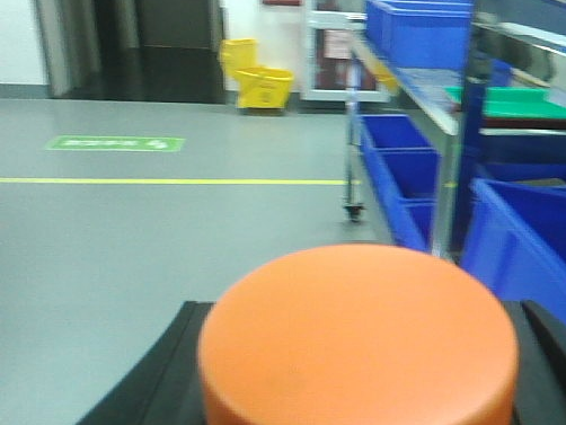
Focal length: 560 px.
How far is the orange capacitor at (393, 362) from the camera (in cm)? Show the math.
True size ≈ 4.6 cm
Edges: (199, 362), (518, 362)
Size in pixels = 518 − 199 = 319 px
Distance from the camera = focal length × true size / size in pixels = 560 × 4.6 / 319 = 8.1 cm
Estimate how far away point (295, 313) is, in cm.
8.7
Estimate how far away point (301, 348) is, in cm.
8.1
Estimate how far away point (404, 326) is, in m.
0.085
